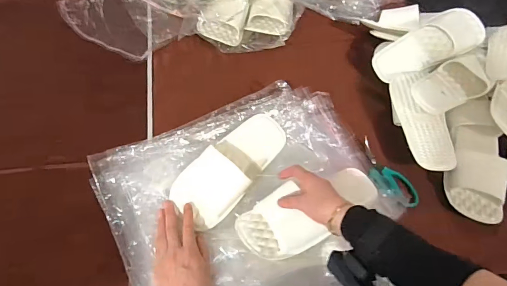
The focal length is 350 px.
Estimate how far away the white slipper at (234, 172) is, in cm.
59.6
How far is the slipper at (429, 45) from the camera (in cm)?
75.7
